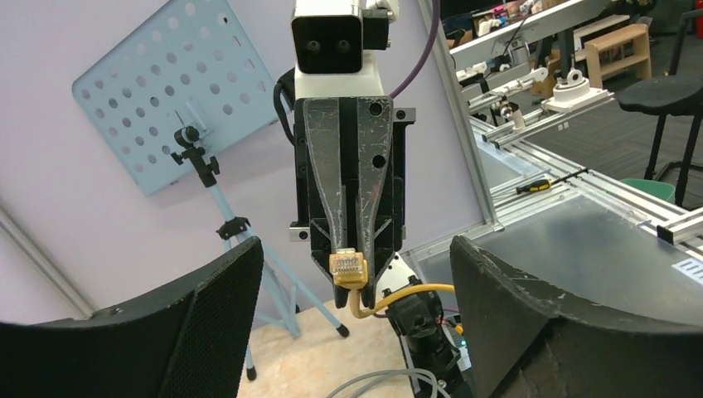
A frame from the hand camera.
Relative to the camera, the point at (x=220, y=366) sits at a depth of 4.0 in.
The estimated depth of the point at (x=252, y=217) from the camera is 33.6 in.
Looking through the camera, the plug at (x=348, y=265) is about 6.2 in away.
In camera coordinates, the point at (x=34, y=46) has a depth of 26.7 in.
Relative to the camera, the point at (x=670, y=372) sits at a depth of 2.0 in.
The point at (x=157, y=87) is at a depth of 26.7 in.
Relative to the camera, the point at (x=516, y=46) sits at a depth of 34.2 in.
